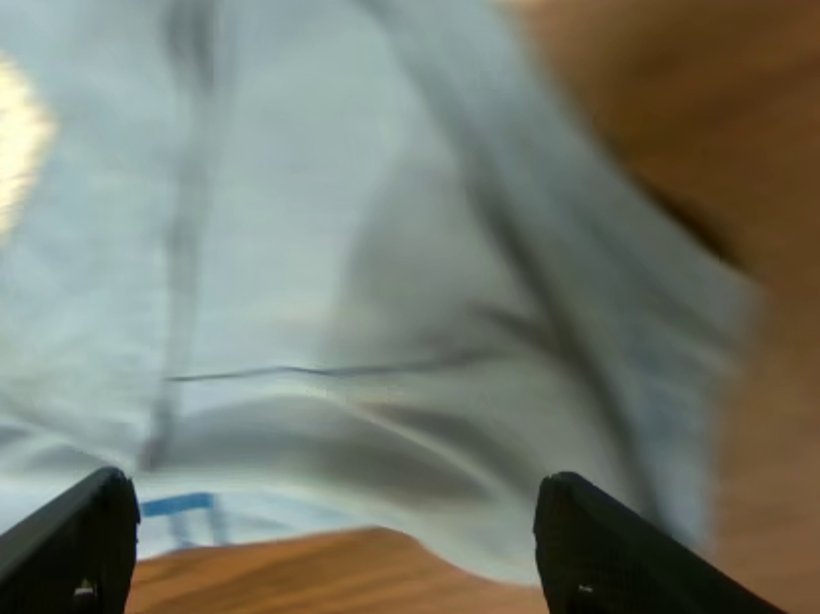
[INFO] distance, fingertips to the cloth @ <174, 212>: 11 cm.
